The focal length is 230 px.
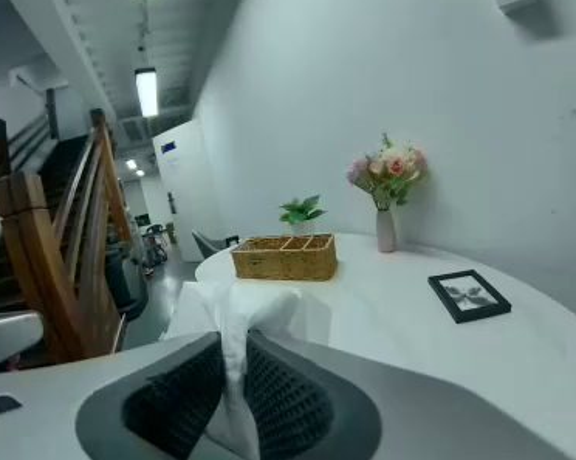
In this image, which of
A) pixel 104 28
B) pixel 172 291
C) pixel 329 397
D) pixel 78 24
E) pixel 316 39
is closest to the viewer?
pixel 329 397

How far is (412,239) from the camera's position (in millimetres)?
758

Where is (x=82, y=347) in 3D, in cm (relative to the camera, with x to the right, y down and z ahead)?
(-88.1, 55.6, 73.9)

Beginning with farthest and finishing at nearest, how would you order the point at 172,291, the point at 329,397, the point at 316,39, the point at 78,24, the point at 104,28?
the point at 172,291 > the point at 104,28 > the point at 78,24 > the point at 316,39 > the point at 329,397

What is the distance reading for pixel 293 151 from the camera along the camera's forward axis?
123.6cm

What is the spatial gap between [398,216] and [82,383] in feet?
2.826

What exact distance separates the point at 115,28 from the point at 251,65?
1473 millimetres

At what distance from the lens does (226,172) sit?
8.039 feet

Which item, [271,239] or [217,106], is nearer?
[271,239]

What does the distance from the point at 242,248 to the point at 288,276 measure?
21.8 centimetres

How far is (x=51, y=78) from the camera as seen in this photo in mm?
2501

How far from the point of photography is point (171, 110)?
313.5 centimetres

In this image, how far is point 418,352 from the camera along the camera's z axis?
34.7 centimetres

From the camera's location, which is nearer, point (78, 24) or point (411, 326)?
point (411, 326)

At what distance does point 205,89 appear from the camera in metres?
2.353

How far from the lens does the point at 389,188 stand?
0.664 metres

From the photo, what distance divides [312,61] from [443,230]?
0.825 metres

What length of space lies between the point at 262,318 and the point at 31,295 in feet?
3.729

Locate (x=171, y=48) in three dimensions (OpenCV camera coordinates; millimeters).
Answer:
(-1206, -2037, 1963)

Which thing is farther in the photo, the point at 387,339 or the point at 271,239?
the point at 271,239

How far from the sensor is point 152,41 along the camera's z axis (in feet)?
5.593

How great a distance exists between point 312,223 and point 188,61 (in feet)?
9.278

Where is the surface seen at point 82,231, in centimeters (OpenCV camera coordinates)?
(-152.7, 3.1, 134.4)
